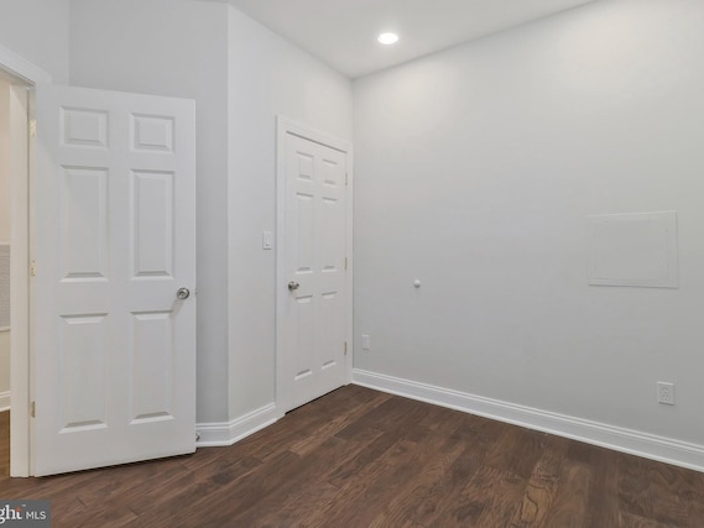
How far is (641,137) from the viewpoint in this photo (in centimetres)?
210

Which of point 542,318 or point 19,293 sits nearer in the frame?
point 19,293

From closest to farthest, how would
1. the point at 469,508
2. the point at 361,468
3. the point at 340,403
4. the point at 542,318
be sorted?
the point at 469,508 → the point at 361,468 → the point at 542,318 → the point at 340,403

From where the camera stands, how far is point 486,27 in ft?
8.33

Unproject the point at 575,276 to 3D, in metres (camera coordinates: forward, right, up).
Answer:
(2.32, 1.43, -0.08)

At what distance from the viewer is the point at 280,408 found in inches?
105

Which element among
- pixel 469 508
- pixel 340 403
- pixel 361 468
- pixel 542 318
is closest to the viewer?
pixel 469 508

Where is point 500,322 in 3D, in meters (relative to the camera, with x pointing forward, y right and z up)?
(2.61, 1.06, -0.42)

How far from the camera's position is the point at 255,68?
97.8 inches

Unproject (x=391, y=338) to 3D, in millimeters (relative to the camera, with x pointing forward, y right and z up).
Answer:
(3152, 341, -636)

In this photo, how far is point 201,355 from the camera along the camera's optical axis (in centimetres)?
229

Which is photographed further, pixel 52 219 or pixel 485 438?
pixel 485 438

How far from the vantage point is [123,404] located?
6.69ft

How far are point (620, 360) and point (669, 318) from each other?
357mm

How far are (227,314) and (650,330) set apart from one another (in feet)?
8.27

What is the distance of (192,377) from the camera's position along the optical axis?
2.16 meters

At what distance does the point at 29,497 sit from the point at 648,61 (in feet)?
13.0

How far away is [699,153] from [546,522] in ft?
6.72

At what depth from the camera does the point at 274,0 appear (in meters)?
2.28

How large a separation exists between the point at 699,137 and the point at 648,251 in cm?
65

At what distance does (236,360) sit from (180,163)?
4.06ft

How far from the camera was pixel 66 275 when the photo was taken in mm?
1960

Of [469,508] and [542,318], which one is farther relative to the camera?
[542,318]
